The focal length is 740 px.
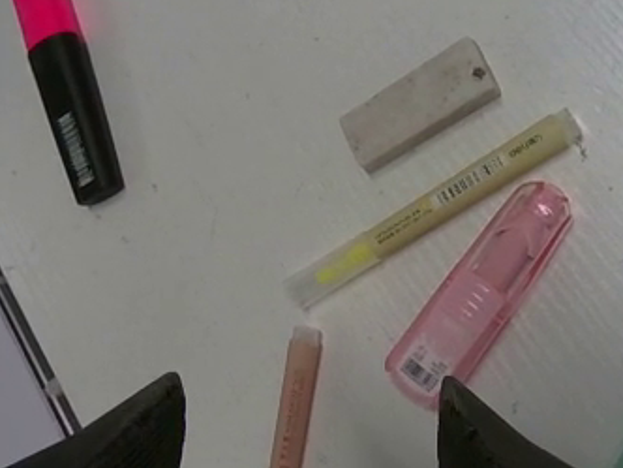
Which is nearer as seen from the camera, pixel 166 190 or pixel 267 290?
pixel 267 290

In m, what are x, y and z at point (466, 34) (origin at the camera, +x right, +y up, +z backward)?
(0.054, 0.068, -0.260)

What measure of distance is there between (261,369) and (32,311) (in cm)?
13.4

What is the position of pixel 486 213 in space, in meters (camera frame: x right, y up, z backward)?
(0.060, 0.007, -0.252)

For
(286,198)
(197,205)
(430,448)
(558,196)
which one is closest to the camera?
(558,196)

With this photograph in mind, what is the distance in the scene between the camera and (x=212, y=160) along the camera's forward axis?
311mm

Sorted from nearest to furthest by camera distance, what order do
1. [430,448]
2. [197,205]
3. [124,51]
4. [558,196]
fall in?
[558,196], [430,448], [197,205], [124,51]

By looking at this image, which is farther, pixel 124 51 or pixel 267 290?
pixel 124 51

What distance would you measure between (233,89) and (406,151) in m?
0.082

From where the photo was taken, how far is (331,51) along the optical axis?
286 mm

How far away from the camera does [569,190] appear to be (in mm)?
240

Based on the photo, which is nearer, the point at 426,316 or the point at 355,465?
the point at 426,316

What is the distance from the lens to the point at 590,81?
0.239m

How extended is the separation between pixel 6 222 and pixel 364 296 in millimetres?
199

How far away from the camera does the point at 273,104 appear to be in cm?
29.8

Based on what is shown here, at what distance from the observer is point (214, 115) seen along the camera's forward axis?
31.1 cm

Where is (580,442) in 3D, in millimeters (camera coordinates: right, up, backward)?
(89, -68, -233)

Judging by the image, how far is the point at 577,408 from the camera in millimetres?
234

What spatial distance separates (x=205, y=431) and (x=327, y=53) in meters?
0.161

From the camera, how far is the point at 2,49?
1.235 ft

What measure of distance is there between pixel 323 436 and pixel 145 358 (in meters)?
0.093

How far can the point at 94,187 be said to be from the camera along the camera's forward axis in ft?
1.077

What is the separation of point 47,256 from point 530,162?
0.761 feet
